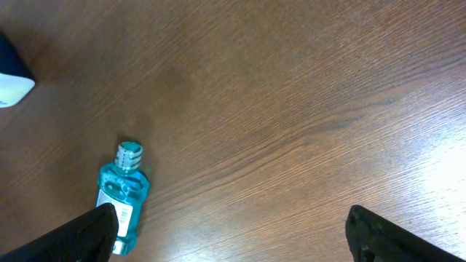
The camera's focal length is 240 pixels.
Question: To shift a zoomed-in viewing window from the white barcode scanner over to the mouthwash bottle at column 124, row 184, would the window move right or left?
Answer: right

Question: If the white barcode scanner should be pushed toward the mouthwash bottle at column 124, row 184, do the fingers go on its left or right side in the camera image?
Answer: left

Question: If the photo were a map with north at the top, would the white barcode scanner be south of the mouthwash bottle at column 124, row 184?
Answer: no

